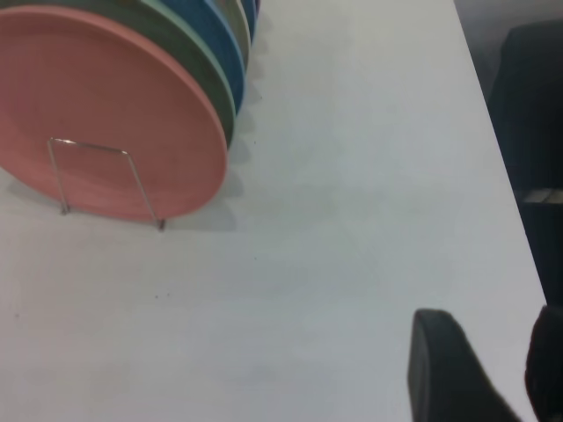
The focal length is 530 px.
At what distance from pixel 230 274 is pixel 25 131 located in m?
0.20

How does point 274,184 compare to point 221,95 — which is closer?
point 221,95

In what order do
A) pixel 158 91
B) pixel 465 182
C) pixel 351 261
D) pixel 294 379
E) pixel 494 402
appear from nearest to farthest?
pixel 494 402 < pixel 158 91 < pixel 294 379 < pixel 351 261 < pixel 465 182

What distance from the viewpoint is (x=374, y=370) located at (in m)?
0.42

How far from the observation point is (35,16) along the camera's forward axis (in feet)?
1.03

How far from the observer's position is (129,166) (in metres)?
0.43

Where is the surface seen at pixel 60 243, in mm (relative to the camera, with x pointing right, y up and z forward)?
(-182, -23, 453)

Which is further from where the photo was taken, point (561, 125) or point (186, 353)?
point (561, 125)

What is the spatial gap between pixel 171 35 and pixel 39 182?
0.19 metres

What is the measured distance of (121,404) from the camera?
0.39 m

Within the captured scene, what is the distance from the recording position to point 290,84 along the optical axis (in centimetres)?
57.1

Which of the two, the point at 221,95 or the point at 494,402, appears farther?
the point at 221,95

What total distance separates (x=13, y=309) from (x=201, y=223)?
162 mm

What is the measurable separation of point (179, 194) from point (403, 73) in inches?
11.86

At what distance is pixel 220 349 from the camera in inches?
16.51

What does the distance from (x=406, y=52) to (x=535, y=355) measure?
541 millimetres

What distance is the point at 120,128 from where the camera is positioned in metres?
0.40

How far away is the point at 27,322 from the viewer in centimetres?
41.6

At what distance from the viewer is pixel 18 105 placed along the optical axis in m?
0.39

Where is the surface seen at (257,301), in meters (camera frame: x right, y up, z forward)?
(-0.016, -0.071, 0.442)

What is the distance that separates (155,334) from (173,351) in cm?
2.0

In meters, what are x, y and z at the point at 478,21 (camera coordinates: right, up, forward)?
(0.316, 0.303, 0.844)

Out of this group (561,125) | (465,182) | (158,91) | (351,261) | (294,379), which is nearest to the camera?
(158,91)
